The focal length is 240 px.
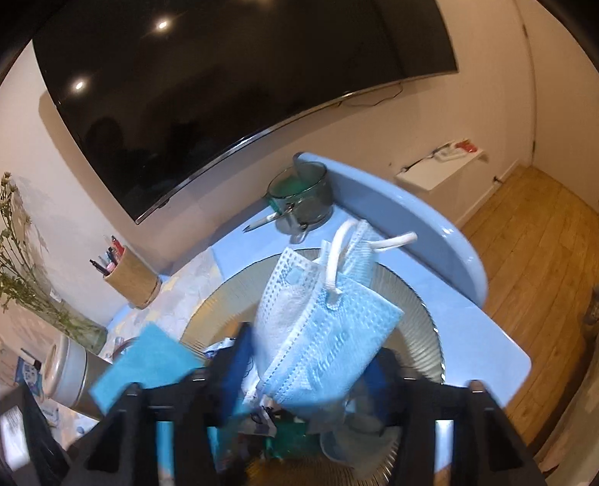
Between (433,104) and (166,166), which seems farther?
(433,104)

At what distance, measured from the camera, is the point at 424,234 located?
0.249m

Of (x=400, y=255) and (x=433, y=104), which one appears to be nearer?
(x=400, y=255)

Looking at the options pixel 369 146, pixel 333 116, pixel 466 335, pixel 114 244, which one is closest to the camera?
pixel 466 335

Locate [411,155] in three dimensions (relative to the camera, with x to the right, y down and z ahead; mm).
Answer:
(378, -307, 703)

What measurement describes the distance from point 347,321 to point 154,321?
0.440 metres

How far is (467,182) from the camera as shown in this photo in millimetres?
964

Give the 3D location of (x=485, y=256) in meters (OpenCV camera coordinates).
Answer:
(0.984, 0.041, 0.969)

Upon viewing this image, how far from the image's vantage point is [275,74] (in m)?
0.337

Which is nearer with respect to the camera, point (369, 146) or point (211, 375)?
point (211, 375)

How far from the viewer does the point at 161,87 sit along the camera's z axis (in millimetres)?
266

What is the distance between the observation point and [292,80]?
0.354 m

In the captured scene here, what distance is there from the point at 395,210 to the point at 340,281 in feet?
0.735

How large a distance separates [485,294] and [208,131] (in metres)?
0.458

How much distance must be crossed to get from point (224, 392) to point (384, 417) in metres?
0.060

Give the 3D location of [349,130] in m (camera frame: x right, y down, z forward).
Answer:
(0.129, -0.296, 0.561)

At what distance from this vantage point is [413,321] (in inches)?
7.03

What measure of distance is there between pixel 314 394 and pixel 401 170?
77.7 cm

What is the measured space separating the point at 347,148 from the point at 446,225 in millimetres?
431

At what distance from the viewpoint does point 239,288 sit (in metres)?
0.275

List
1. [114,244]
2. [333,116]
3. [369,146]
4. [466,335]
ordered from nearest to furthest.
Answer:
[466,335]
[114,244]
[333,116]
[369,146]

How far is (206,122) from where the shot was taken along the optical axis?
332 millimetres

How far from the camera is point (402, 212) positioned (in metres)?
0.268
